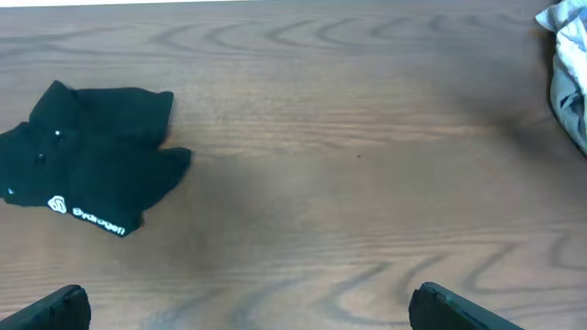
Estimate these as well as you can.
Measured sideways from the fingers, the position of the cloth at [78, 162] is 20.8 centimeters to the left.
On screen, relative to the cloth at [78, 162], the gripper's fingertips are lower.
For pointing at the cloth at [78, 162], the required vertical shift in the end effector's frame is down.
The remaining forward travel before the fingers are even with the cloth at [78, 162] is 30.7 centimeters.
